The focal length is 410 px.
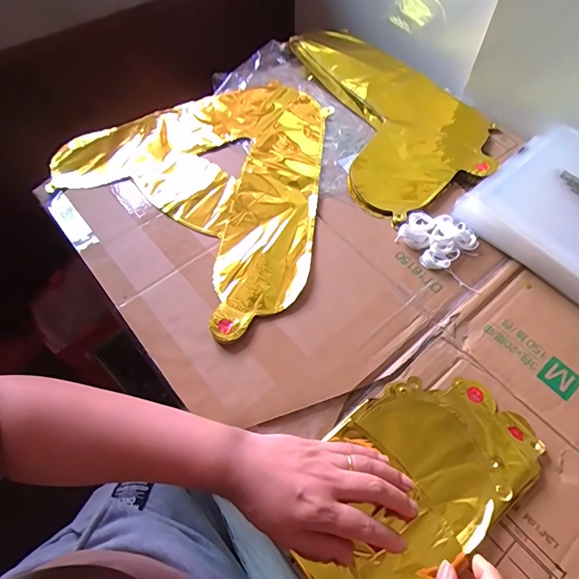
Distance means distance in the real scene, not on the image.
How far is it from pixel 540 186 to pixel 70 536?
0.709 m

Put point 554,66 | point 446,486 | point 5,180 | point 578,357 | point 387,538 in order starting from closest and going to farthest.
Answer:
point 387,538 → point 446,486 → point 578,357 → point 5,180 → point 554,66

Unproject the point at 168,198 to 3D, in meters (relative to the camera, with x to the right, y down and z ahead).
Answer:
(-0.156, -0.117, 0.531)

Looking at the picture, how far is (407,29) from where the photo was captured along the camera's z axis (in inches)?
32.36

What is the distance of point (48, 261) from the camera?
889mm

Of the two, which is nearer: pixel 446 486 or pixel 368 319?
pixel 446 486

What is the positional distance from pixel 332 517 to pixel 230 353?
18.0cm

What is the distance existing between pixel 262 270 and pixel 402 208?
0.645ft

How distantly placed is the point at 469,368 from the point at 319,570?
22.9cm

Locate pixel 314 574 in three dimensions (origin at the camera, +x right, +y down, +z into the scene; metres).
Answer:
(0.020, 0.229, 0.332)

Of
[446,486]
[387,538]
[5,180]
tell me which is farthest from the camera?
[5,180]

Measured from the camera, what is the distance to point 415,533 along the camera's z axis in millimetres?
339

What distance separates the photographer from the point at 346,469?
0.336 metres

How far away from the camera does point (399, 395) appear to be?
0.392 m

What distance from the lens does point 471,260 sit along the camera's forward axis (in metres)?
0.482

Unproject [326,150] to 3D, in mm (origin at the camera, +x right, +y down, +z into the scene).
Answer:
(52, -195, 577)

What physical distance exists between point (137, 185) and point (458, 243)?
0.413 metres

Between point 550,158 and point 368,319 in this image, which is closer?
point 368,319

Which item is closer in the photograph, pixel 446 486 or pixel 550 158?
pixel 446 486

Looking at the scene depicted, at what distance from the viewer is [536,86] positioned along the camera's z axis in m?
0.566

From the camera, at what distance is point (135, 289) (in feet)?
1.523

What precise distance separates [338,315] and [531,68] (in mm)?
443

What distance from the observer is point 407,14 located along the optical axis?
0.809 meters
